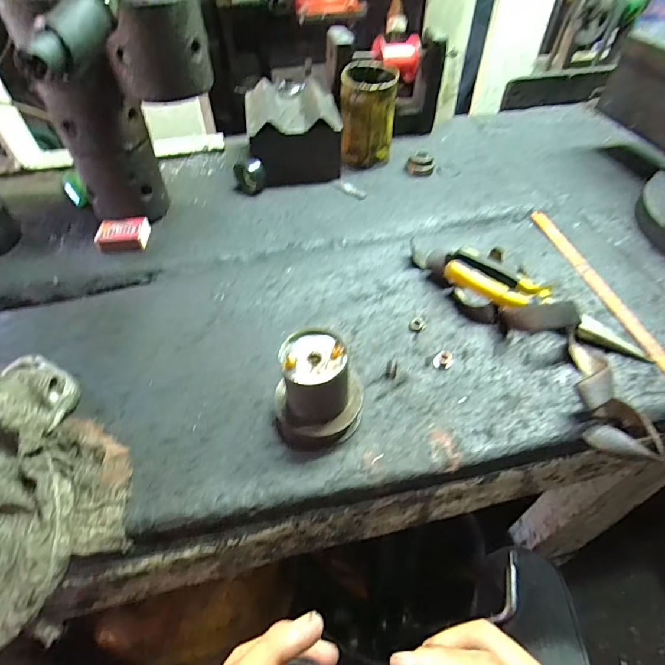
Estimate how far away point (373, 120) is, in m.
0.55
